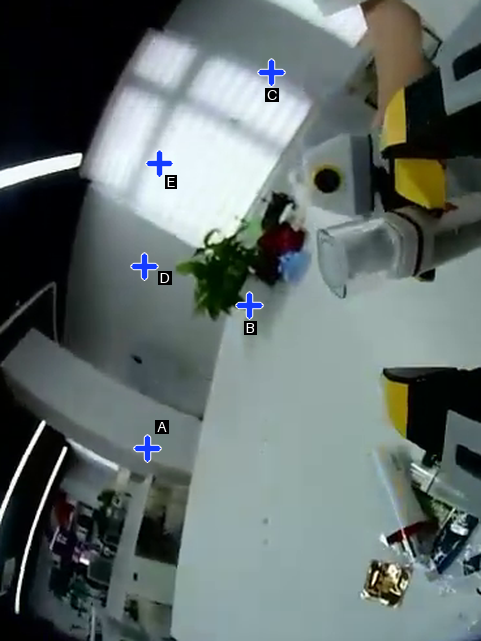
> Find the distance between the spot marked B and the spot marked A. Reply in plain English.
About 2.14 meters, straight-line.
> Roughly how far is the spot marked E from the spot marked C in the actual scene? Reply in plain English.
Around 1.27 meters.
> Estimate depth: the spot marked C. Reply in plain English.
About 1.56 meters from the camera.
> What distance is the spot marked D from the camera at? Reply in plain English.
Depth: 2.63 meters.
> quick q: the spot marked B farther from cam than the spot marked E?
no
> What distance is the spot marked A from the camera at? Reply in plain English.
Roughly 2.42 meters from the viewpoint.
